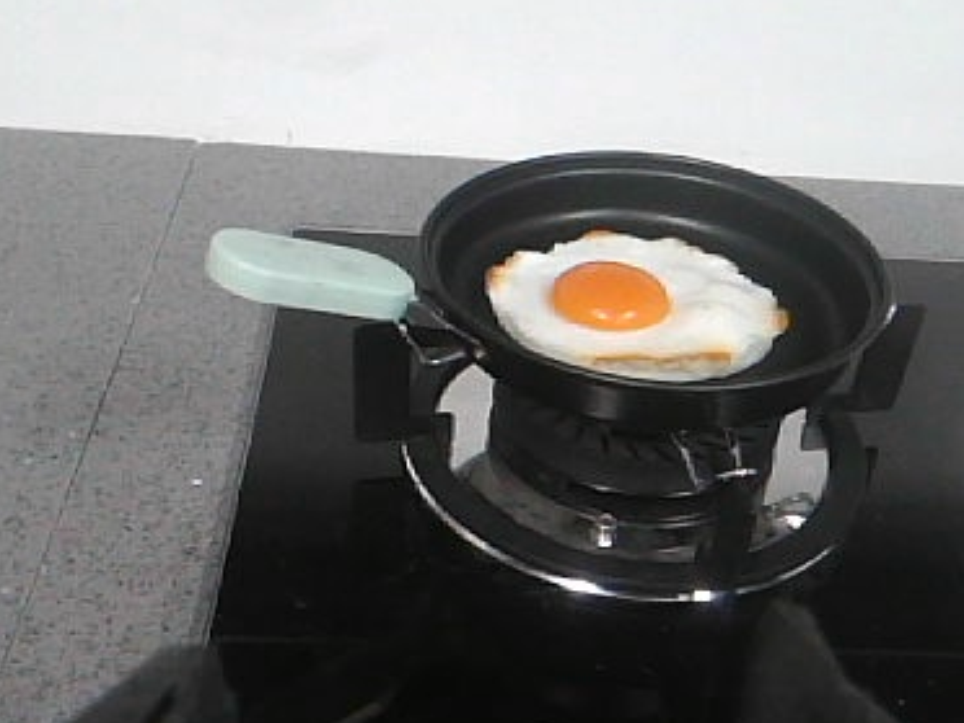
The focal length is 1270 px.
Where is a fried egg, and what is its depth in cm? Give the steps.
Location: (628, 304)
Edges: (484, 287), (785, 325)
Size in pixels = √((785 - 484)² + (325 - 287)²) = 303 px
True size ≈ 10.7 cm
Depth = focal length × true size / size in pixels = 1270 × 10.7 / 303 = 44.8 cm
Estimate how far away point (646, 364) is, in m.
0.424
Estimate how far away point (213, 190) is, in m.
0.648
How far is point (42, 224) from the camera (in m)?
0.607
